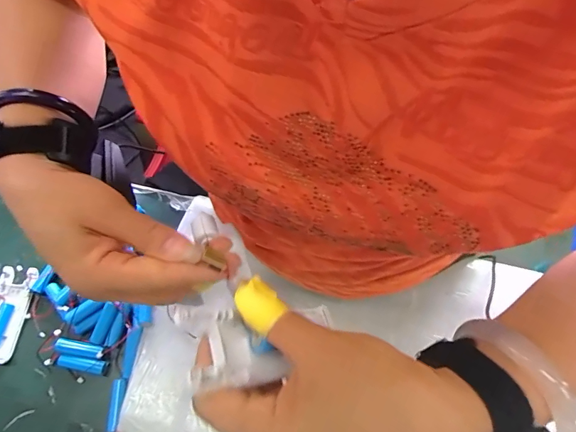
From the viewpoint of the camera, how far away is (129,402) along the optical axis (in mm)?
396

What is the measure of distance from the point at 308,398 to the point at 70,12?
0.32 meters

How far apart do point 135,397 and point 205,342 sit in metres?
0.24

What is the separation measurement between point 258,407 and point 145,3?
0.20m

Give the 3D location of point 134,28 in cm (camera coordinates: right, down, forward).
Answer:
(-7.5, -9.2, 19.7)

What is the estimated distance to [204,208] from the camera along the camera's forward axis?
50.7 cm

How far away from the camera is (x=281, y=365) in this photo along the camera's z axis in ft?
0.72

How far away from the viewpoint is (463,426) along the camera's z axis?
0.18 m

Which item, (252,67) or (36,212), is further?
(36,212)

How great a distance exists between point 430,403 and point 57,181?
243 mm

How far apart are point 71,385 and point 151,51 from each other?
38.1 centimetres

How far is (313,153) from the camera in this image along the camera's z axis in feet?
0.71

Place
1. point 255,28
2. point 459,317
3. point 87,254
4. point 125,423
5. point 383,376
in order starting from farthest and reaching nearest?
point 459,317 → point 125,423 → point 87,254 → point 383,376 → point 255,28

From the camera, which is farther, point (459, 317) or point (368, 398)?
point (459, 317)

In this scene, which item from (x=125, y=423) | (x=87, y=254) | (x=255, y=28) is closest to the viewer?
(x=255, y=28)

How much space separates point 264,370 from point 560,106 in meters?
0.18

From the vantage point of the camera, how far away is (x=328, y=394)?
192mm

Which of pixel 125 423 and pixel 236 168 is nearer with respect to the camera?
pixel 236 168

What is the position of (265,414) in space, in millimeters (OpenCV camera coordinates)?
(-10, 90, 183)

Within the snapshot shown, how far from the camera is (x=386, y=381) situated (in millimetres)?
197

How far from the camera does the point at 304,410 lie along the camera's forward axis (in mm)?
188

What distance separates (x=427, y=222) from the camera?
21.0cm

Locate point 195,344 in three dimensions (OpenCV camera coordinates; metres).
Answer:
(-0.098, 0.136, 0.425)
